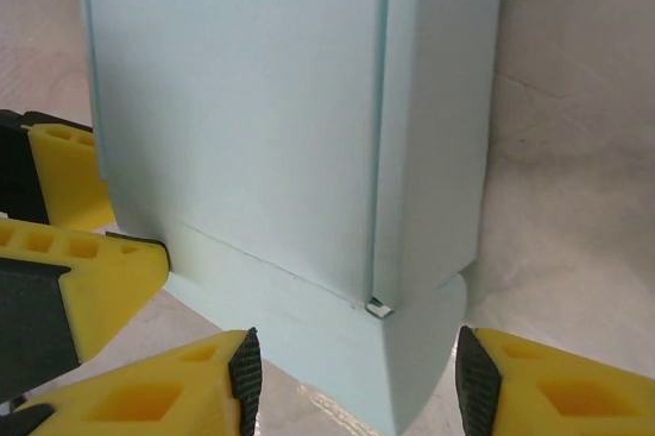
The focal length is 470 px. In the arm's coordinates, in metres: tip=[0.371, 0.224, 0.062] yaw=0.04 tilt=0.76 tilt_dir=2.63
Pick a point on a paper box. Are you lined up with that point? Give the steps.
Paper box: pixel (250, 93)
Going straight down, the gripper lands at: (397, 330)
Offset right in the image ≈ -0.038 m
Offset up in the image ≈ 0.055 m
Image right, in the arm's axes = (cos(yaw), sin(yaw)) = (cos(0.04), sin(0.04)) = (0.999, 0.040)
Image up, in the arm's axes = (-sin(yaw), cos(yaw)) = (-0.040, 0.999)
Move = offset right × image right + offset up × image up = -0.038 × (0.999, 0.040) + 0.055 × (-0.040, 0.999) = (-0.040, 0.053) m
Target = tip + move = (0.371, 0.224) + (-0.040, 0.053) = (0.331, 0.277) m
Distance to move = √((-0.040)² + 0.053²) = 0.066 m
Lined up (within 0.02 m)? 0.066 ≥ 0.02, so no
